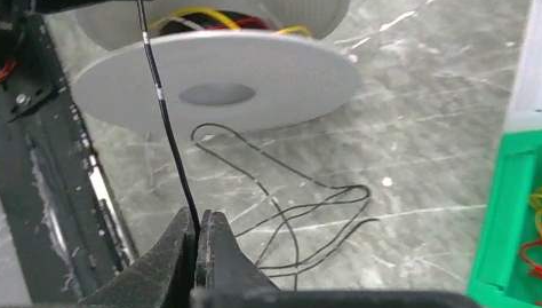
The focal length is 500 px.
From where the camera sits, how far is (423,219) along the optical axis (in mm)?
397

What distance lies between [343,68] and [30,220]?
1.172ft

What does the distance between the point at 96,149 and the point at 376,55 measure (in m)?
0.285

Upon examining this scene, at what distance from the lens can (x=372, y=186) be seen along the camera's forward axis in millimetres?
413

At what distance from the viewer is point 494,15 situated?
421mm

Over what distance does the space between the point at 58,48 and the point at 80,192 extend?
0.172 metres

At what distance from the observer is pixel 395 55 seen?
17.09 inches

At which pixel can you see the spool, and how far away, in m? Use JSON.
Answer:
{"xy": [222, 78], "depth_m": 0.307}

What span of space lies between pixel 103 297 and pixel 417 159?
359 millimetres

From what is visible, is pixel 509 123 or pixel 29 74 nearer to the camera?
pixel 509 123

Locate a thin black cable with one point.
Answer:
(149, 54)

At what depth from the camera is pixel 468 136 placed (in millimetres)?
404

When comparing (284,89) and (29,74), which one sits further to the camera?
(29,74)

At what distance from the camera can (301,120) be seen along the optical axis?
0.425 meters

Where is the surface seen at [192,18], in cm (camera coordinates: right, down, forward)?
(-5.2, -8.9, 32.4)

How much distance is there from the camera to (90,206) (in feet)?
1.559

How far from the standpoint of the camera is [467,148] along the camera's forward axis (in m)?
0.402

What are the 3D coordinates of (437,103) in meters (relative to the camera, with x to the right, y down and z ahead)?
(0.133, -0.041, 0.416)
